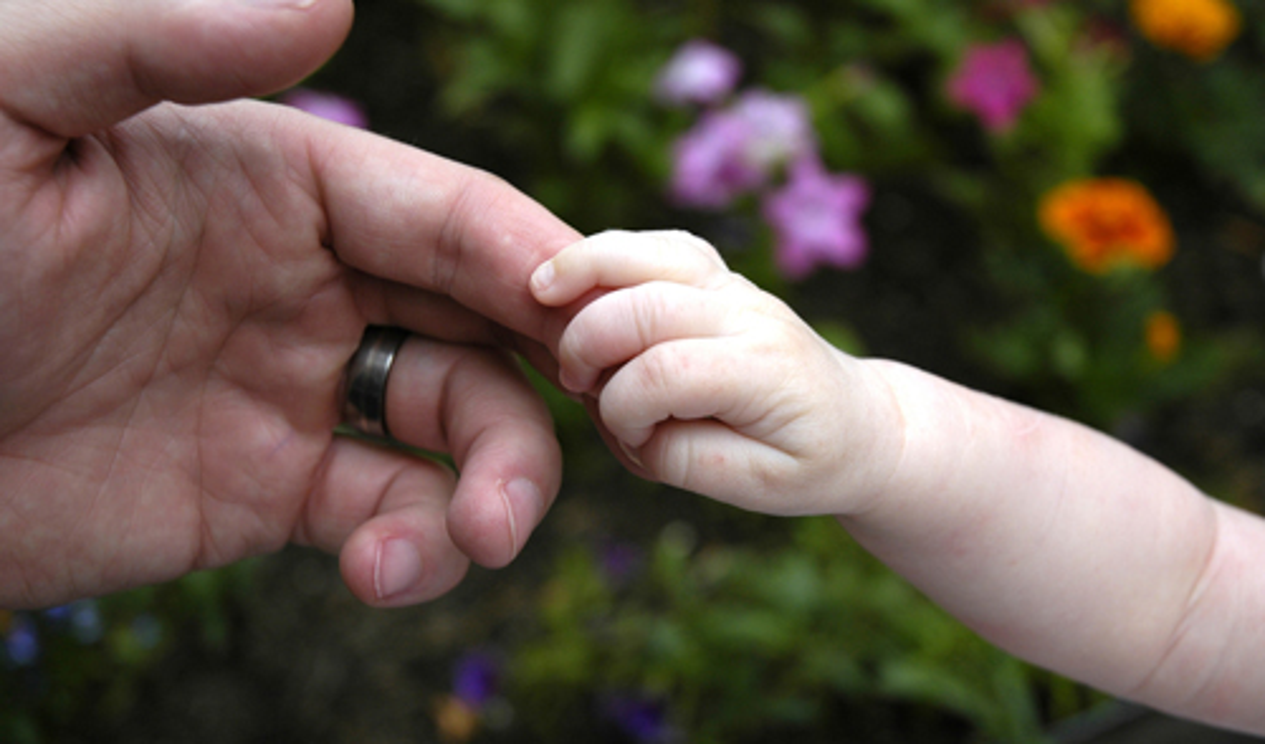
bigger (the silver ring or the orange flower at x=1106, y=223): The orange flower.
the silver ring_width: 0.8 cm.
